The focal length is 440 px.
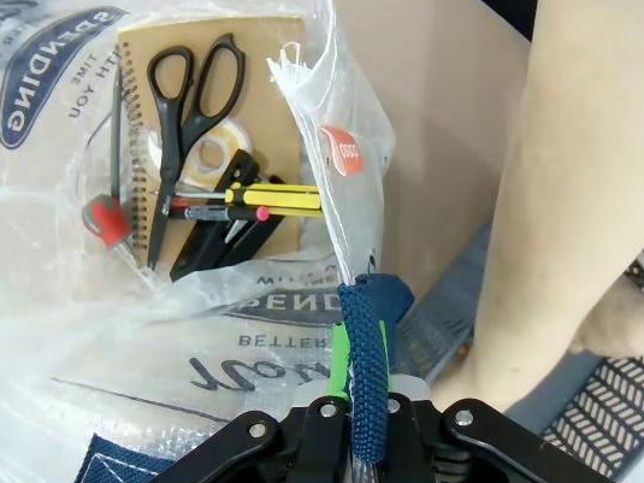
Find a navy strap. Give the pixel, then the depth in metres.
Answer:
(370, 304), 0.120 metres

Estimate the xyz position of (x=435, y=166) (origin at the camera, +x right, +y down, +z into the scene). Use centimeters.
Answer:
(9.9, -6.5, 37.2)

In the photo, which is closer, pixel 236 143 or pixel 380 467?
pixel 380 467

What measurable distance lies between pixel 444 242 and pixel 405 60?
0.550 feet

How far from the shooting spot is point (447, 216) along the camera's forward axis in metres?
0.373

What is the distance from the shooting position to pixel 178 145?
0.833ft

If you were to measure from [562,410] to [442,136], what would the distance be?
0.977 ft

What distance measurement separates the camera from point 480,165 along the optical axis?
36.9 centimetres

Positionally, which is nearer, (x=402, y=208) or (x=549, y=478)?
(x=549, y=478)

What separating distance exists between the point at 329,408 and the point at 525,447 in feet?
0.161

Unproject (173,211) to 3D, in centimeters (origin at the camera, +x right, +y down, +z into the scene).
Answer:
(-9.2, -1.9, 26.2)

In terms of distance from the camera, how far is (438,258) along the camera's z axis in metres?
0.375

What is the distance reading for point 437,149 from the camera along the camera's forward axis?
14.60 inches

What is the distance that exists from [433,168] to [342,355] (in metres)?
0.283

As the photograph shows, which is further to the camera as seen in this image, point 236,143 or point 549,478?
point 236,143

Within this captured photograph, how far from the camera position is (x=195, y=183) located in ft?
0.861

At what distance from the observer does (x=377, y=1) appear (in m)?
0.374

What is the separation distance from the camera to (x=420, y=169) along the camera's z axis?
0.373 metres
